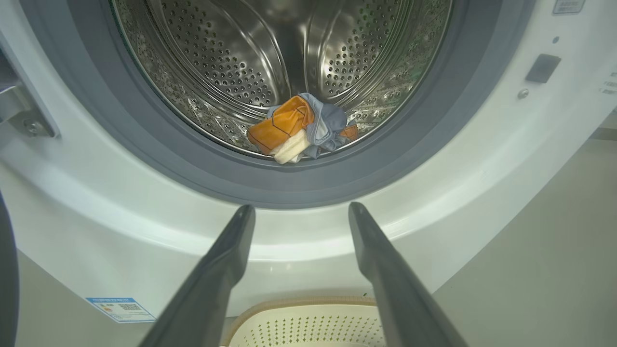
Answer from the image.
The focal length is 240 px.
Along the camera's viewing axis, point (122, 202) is 0.228 meters out.
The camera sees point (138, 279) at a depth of 0.298 meters.
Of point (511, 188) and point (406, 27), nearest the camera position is point (511, 188).
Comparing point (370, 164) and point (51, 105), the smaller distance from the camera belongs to point (51, 105).
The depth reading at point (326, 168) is 0.288 meters.
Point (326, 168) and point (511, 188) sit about 0.202 meters from each other.
